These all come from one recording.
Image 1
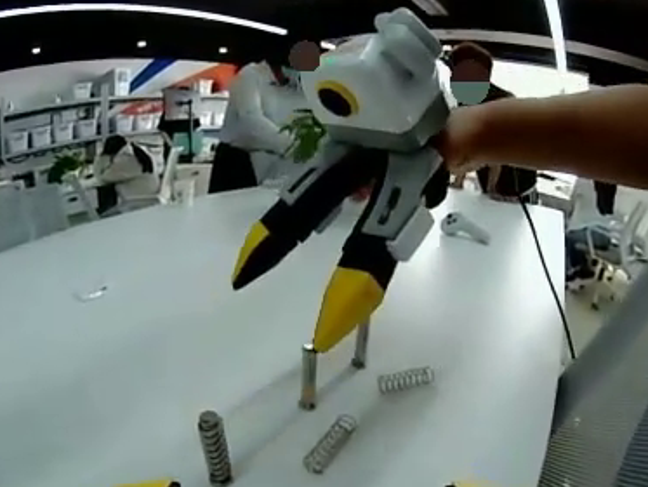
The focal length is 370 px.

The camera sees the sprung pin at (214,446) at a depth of 0.18 m.
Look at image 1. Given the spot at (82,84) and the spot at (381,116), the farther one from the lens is the spot at (82,84).
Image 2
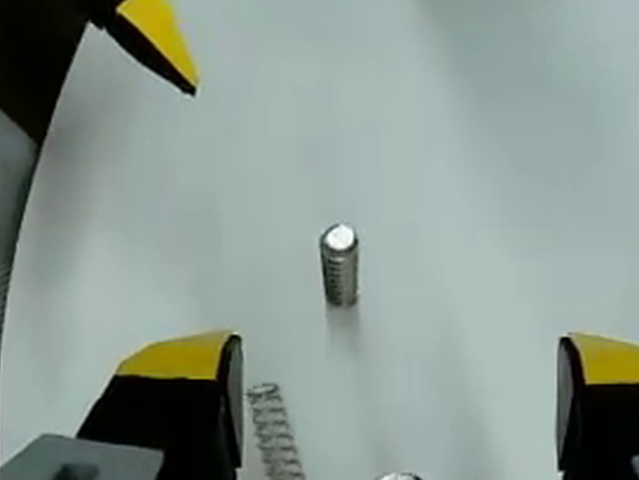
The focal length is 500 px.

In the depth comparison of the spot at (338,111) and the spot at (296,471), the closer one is the spot at (296,471).
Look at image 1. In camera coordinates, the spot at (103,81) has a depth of 4.67 m.
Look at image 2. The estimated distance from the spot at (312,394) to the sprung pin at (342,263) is 0.07 m.
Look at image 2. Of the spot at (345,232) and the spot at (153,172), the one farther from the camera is the spot at (153,172).
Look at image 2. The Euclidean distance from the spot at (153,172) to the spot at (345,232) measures 0.15 m.
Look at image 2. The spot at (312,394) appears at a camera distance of 0.22 m.
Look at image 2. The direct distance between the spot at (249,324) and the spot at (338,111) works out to 0.15 m.
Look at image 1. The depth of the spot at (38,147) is 4.21 m.
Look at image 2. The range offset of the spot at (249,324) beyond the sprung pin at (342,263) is 0.04 m.
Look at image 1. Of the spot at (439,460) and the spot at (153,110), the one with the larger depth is the spot at (153,110).
